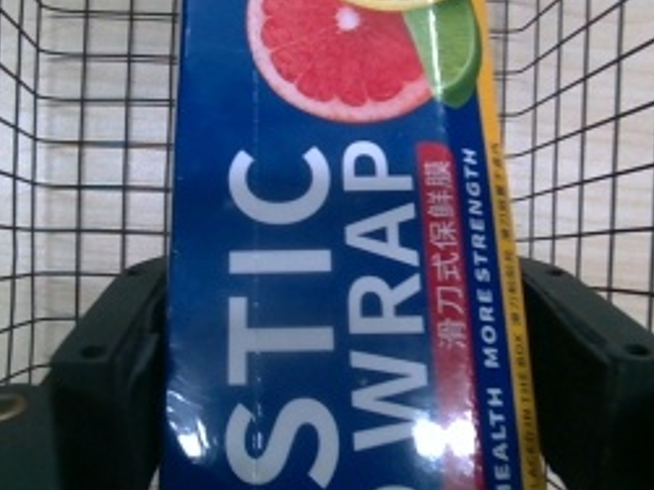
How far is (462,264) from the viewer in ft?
0.229

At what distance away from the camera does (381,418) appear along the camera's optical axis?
0.210ft

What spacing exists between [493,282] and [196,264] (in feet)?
0.118

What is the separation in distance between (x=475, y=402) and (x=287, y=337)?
2.3 cm

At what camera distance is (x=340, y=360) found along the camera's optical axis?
65 mm

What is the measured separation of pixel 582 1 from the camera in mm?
188

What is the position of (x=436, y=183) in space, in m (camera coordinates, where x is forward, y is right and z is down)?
(0.072, 0.013, -0.008)

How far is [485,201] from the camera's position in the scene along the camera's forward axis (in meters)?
0.072

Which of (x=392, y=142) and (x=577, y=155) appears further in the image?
(x=577, y=155)

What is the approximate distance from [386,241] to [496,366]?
20 millimetres

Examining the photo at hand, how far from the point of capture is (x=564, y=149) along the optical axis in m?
0.186

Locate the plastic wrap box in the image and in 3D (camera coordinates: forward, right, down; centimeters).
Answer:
(332, 301), at (6.7, 0.0, 0.7)

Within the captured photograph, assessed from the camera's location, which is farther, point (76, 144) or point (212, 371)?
point (76, 144)

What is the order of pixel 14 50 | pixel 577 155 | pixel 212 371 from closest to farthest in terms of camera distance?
pixel 212 371 → pixel 14 50 → pixel 577 155

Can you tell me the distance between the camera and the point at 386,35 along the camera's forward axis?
7.6 centimetres

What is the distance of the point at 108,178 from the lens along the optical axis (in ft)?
0.525

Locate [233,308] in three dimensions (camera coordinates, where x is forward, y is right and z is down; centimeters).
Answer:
(6.6, -1.1, 0.8)

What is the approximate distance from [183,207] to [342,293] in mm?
22
